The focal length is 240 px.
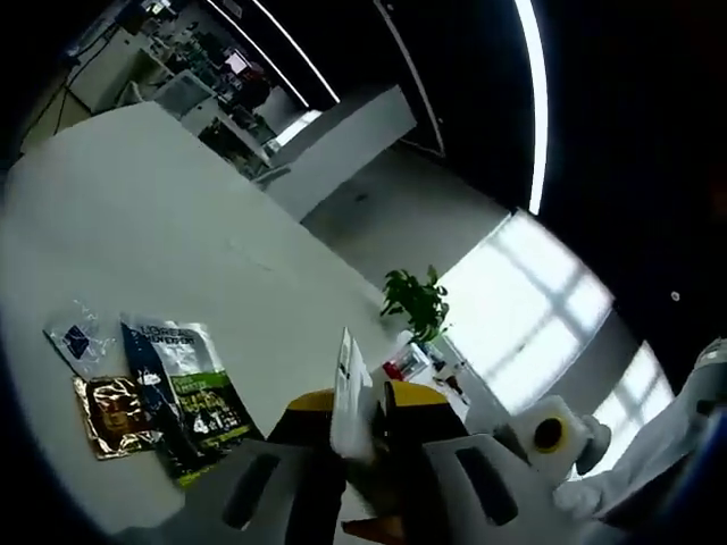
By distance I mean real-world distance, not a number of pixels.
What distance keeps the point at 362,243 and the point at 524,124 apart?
254.1 centimetres

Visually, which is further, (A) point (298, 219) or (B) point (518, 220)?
(A) point (298, 219)

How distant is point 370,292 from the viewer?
1.509 metres

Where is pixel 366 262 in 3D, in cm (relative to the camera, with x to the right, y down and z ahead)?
(-3.3, -14.3, 316.1)

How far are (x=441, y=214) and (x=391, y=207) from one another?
28.95 inches

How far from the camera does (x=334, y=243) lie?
3.482 metres

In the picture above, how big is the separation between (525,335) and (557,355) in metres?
0.463

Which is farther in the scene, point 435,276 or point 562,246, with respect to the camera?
point 562,246

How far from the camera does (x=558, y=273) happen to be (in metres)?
2.152

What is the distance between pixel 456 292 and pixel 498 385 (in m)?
1.154

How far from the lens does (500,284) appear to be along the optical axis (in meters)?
2.432

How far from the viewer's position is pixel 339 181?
9.955 feet

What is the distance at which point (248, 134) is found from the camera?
2.263 meters

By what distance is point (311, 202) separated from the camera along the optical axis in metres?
3.038

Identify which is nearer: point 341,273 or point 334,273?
point 334,273

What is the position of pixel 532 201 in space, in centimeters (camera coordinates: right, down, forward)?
(177.6, -78.6, 210.7)

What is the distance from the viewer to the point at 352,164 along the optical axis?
2967 mm

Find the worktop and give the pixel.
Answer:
(148, 227)
